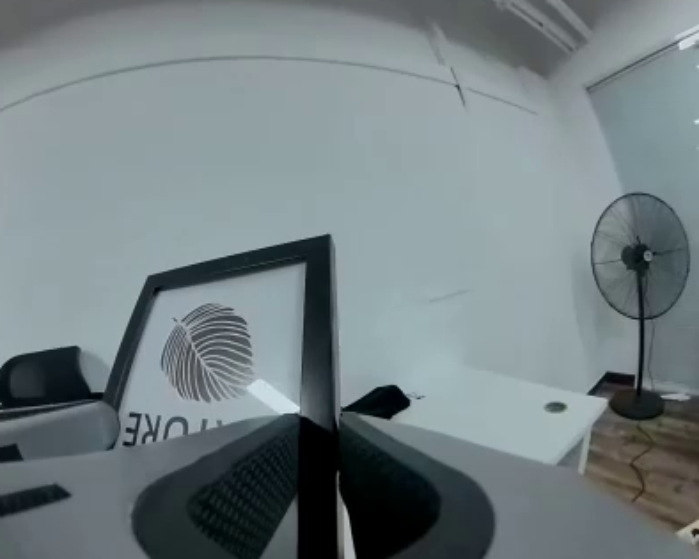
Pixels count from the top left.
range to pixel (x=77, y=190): 61.7 cm
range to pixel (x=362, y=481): 8.5 cm
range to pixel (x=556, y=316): 146.9 cm
